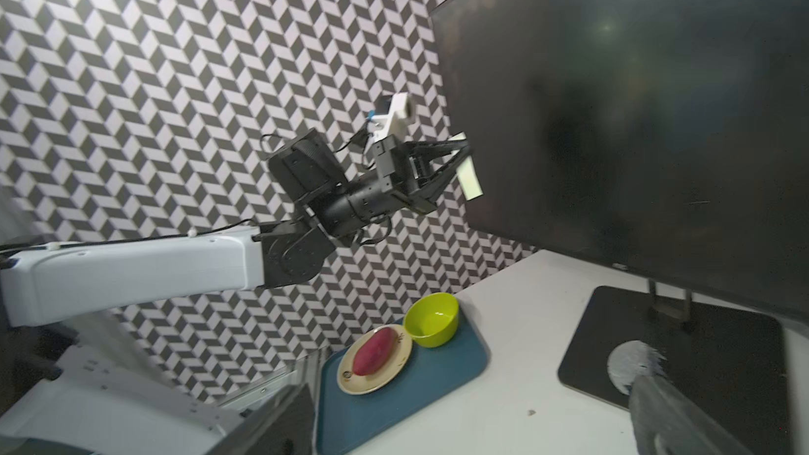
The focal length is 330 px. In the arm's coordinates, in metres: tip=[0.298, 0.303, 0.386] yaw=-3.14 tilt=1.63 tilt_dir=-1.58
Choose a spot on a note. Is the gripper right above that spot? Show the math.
Note: at (470, 180)
Where the gripper would land: below the picture
Error right in the picture ≈ 0.011 m
Error up in the picture ≈ 0.321 m
Picture right, in the arm's axes = (cos(yaw), sin(yaw)) = (cos(-3.14), sin(-3.14)) = (-1.000, -0.002)
Picture up, in the arm's axes = (-sin(yaw), cos(yaw)) = (0.002, -1.000)
Move = error right × picture right + error up × picture up = 0.011 × (-1.000, -0.002) + 0.321 × (0.002, -1.000) = (-0.010, -0.321) m
Goal = tip + move = (0.298, 0.303) + (-0.010, -0.321) = (0.288, -0.018) m
Length of the move = √((-0.010)² + (-0.321)²) = 0.321 m
Lined up (within 0.02 m)? 0.321 ≥ 0.02, so no
